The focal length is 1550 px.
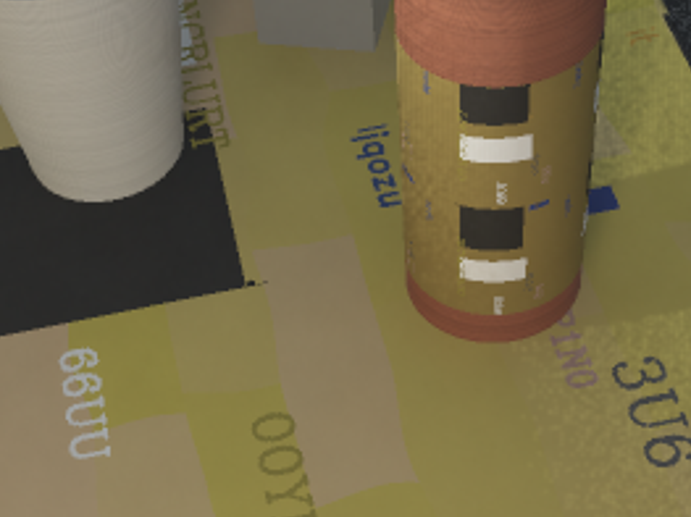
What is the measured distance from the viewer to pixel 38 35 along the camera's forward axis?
20.53 inches

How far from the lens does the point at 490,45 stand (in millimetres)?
442

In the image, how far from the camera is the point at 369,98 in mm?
625

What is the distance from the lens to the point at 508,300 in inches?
20.53

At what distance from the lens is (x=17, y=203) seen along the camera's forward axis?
59.9 centimetres

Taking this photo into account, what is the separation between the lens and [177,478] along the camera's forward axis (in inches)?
19.97

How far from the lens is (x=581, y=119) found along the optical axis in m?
0.477
